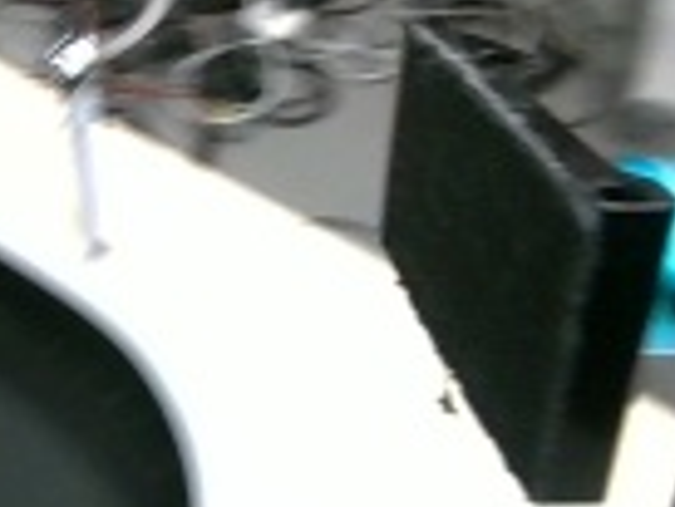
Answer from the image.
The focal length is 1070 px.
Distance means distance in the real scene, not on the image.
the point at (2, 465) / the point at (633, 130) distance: 1.334 metres
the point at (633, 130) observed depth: 1.509 metres
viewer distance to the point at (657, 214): 0.085 metres
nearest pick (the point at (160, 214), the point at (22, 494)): the point at (22, 494)
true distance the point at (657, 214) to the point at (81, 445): 0.223 metres
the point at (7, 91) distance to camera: 0.392 metres
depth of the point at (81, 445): 0.282 metres
